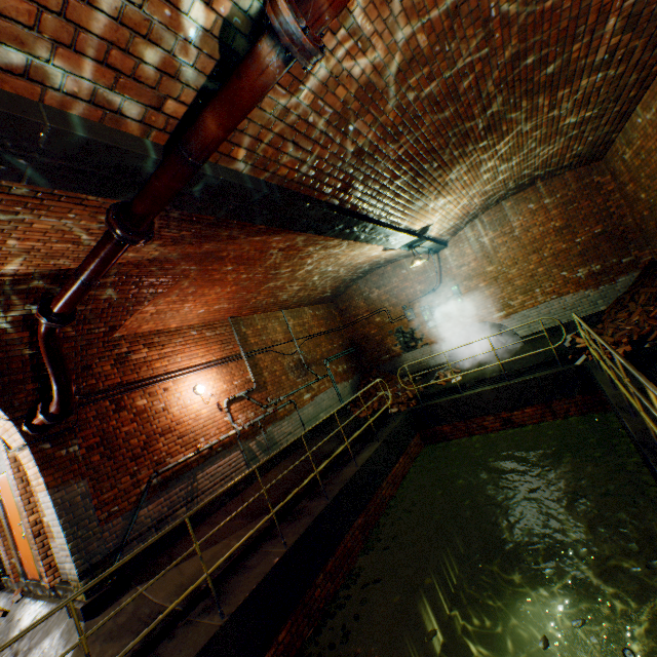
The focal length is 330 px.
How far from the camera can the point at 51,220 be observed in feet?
10.1

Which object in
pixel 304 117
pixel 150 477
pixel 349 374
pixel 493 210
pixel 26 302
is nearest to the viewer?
pixel 304 117

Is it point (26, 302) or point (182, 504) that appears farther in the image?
point (182, 504)

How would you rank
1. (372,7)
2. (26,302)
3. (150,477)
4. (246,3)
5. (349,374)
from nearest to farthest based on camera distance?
(246,3) < (372,7) < (26,302) < (150,477) < (349,374)

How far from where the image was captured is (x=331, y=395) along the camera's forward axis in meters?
11.2

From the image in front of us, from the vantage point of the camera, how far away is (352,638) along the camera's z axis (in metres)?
5.43

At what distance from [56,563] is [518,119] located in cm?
1071

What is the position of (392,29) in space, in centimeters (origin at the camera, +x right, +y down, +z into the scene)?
(53, -248, 272)

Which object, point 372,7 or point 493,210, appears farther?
point 493,210

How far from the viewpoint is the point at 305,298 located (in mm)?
11148

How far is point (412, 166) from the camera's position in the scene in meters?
5.07

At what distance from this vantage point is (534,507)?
8.78m

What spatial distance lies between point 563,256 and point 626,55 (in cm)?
609

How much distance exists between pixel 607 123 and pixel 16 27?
8.81 m

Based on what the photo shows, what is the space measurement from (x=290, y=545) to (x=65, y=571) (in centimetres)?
392

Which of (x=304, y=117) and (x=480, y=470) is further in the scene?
(x=480, y=470)

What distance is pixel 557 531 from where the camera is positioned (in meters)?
8.57

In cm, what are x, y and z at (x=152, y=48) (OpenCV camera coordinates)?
(-105, -167, 196)

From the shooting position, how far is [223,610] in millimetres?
4094

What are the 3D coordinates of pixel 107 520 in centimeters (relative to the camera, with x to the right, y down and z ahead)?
(-358, 311, 531)

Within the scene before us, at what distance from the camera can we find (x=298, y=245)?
6242 mm

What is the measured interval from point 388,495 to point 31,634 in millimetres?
6632

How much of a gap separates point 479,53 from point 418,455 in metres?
9.06
